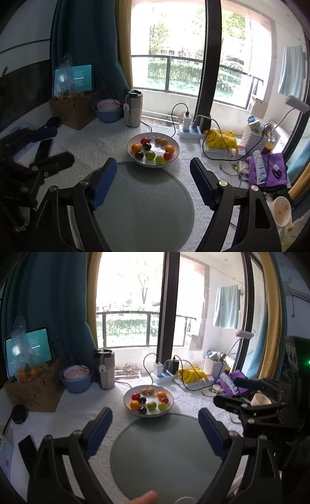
- Guess how far the textured tablecloth at (x=100, y=143) is from the lens.
A: 17.2 inches B: 8.8 inches
- A
- Point (x=185, y=205) and point (x=198, y=150): which one is nearer to the camera?
A: point (x=185, y=205) B: point (x=198, y=150)
- A
- Where along the depth axis is the round grey-green mat at (x=143, y=202), counting from the camera?
A: 6.4 inches B: 10.0 inches C: 15.7 inches D: 24.7 inches
- B
- Compute the depth of point (x=120, y=213) in camera coordinates.
A: 2.1 inches B: 8.6 inches C: 4.2 inches
- B
- Given point (x=211, y=191) and point (x=192, y=147), return the one closer to the camera.
A: point (x=211, y=191) B: point (x=192, y=147)
- A
- How much farther from the camera is point (x=164, y=118) than point (x=166, y=142)?
A: 63.0 inches B: 108.9 inches
- A
